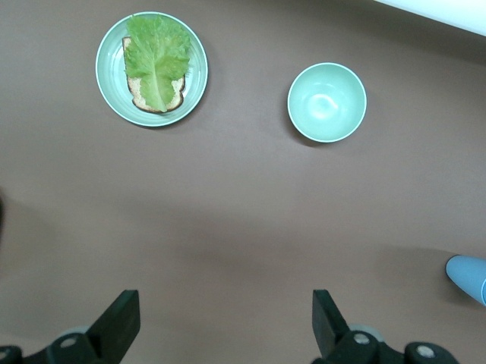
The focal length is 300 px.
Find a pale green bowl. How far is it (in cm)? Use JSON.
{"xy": [327, 102], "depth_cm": 53.5}
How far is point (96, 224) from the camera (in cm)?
56.3
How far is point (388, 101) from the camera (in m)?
0.547
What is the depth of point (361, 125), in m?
0.551
